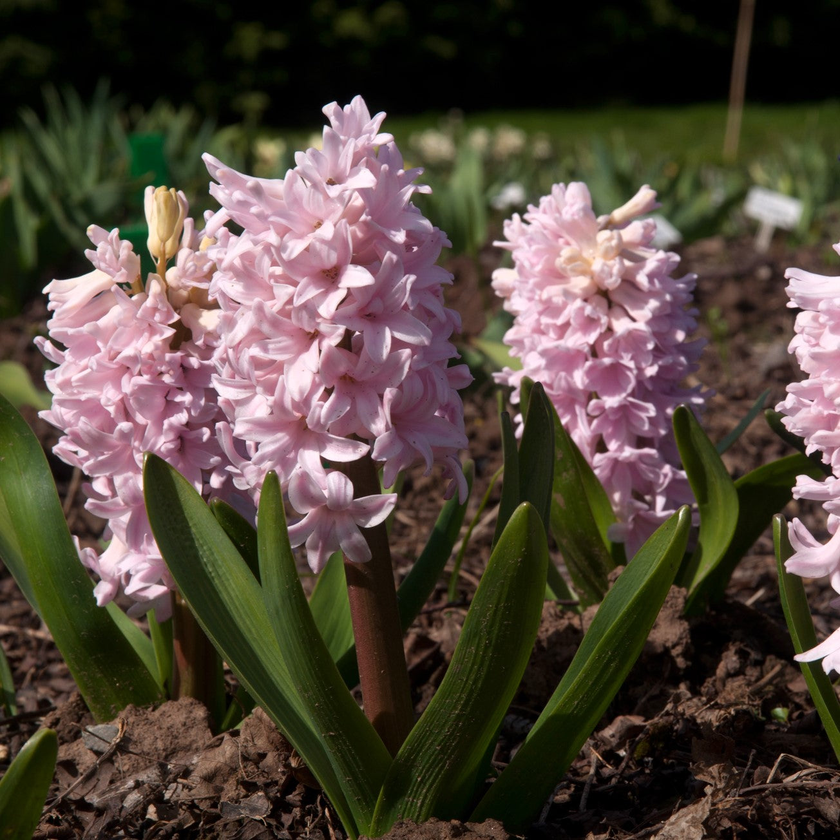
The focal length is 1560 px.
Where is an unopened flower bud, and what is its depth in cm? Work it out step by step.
Position in the image: (165, 221)
Opposite edges: (163, 262), (165, 187)
Size in pixels = √((165 - 163)² + (262 - 187)²) = 75 px
True size ≈ 2.6 cm
Depth = focal length × true size / size in pixels = 1560 × 2.6 / 75 = 54.1 cm
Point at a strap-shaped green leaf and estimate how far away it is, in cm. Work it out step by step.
Position in the image: (317, 663)
Opposite edges: (267, 475), (370, 820)
Size in pixels = √((370 - 267)² + (820 - 475)²) = 360 px
True size ≈ 11.0 cm
Depth = focal length × true size / size in pixels = 1560 × 11.0 / 360 = 47.7 cm
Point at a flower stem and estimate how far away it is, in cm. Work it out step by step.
Position in the image: (377, 625)
Opposite edges: (359, 461), (392, 754)
Size in pixels = √((392 - 359)² + (754 - 461)²) = 295 px
True size ≈ 9.5 cm
Depth = focal length × true size / size in pixels = 1560 × 9.5 / 295 = 50.2 cm
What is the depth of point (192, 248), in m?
0.535
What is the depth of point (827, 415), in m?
0.490
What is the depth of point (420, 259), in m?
0.475
